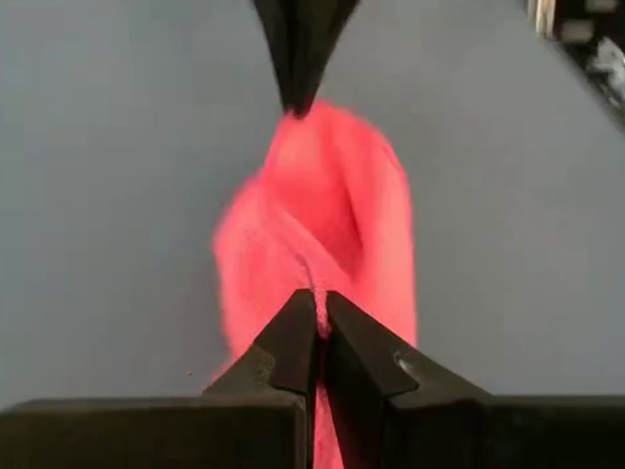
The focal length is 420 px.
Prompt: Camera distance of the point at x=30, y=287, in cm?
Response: 18.0cm.

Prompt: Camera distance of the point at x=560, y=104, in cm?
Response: 34.1cm.

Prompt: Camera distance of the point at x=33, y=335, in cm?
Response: 17.1cm.

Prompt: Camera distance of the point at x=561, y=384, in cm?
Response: 22.2cm.

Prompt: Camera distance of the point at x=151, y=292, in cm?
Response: 19.3cm.

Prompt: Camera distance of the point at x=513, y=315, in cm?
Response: 23.5cm.

